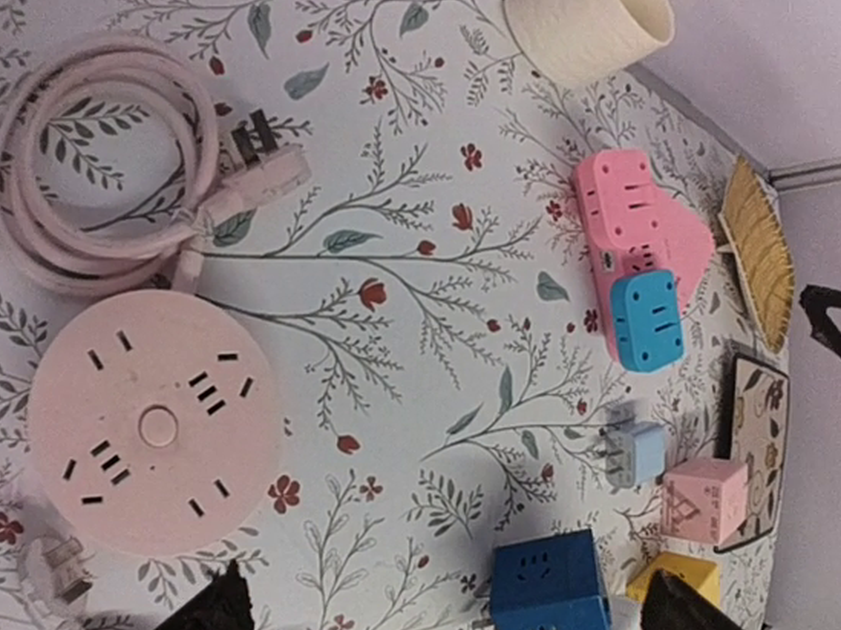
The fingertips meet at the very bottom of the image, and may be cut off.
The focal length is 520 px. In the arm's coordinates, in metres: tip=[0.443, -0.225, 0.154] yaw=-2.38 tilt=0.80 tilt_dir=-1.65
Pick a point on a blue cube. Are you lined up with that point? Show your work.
Blue cube: at (550, 613)
Going straight down, the gripper lands at: (258, 489)
Gap right in the image ~ 0.133 m
Gap up in the image ~ -0.079 m
Image right, in the arm's axes = (cos(yaw), sin(yaw)) = (cos(-2.38), sin(-2.38)) = (-0.724, -0.690)
Image up, in the arm's axes = (-sin(yaw), cos(yaw)) = (0.690, -0.724)
Move = gap right * image right + gap up * image up = 0.133 * (-0.724, -0.690) + (-0.079) * (0.690, -0.724) = (-0.151, -0.035) m
Goal = tip + move = (0.443, -0.225) + (-0.151, -0.035) = (0.292, -0.260) m
Length of the move = sqrt((-0.151)**2 + (-0.035)**2) = 0.155 m
Lined up (within 0.02 m)? 0.155 >= 0.02, so no
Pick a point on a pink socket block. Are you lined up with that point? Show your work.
Pink socket block: at (703, 506)
Going straight down, the gripper lands at: (258, 489)
Gap right in the image ~ 0.345 m
Gap up in the image ~ -0.067 m
Image right, in the arm's axes = (cos(yaw), sin(yaw)) = (cos(-2.38), sin(-2.38)) = (-0.724, -0.690)
Image up, in the arm's axes = (-sin(yaw), cos(yaw)) = (0.690, -0.724)
Move = gap right * image right + gap up * image up = 0.345 * (-0.724, -0.690) + (-0.067) * (0.690, -0.724) = (-0.296, -0.190) m
Goal = tip + move = (0.443, -0.225) + (-0.296, -0.190) = (0.147, -0.415) m
Length of the move = sqrt((-0.296)**2 + (-0.190)**2) = 0.352 m
Lined up (within 0.02 m)? 0.352 >= 0.02, so no
